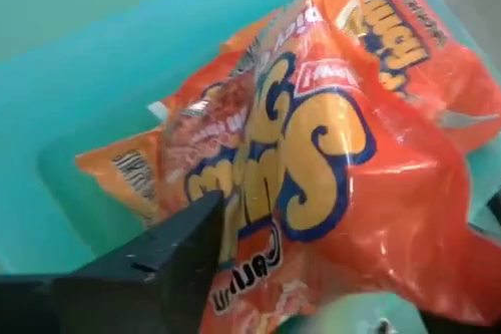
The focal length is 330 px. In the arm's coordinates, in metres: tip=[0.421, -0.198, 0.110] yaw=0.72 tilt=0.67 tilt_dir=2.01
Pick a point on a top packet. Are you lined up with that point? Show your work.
Top packet: pixel (344, 163)
Spot straight below the gripper: (313, 209)
Gap right in the image ~ -0.007 m, after correcting for the viewing angle (in raw pixels, the point is right of the landing spot)
Gap up in the image ~ 0.005 m
Image right, in the arm's axes = (cos(yaw), sin(yaw)) = (cos(0.72), sin(0.72)) = (0.752, 0.659)
Image up, in the arm's axes = (-sin(yaw), cos(yaw)) = (-0.659, 0.752)
Move = gap right * image right + gap up * image up = -0.007 * (0.752, 0.659) + 0.005 * (-0.659, 0.752) = (-0.009, -0.001) m
Target = tip + move = (0.421, -0.198) + (-0.009, -0.001) = (0.412, -0.199) m
Distance to move = sqrt((-0.009)**2 + (-0.001)**2) = 0.009 m
Lined up (within 0.02 m)? 0.009 < 0.02, so yes
